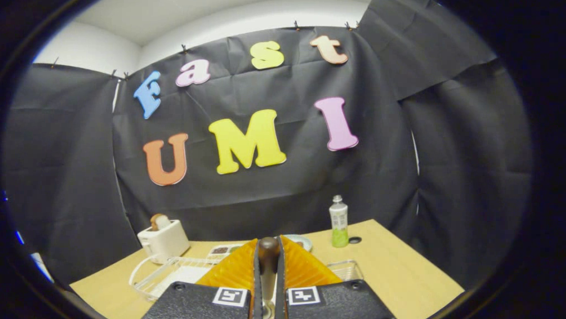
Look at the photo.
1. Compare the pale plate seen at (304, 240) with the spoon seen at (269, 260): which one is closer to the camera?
spoon
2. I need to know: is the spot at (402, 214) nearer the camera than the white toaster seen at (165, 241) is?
no
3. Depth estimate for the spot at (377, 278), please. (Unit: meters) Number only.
0.312
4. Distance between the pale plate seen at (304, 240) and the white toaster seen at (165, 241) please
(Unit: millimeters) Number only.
541
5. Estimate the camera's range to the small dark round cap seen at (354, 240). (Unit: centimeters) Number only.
56.2
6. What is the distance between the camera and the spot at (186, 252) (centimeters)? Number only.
58.0
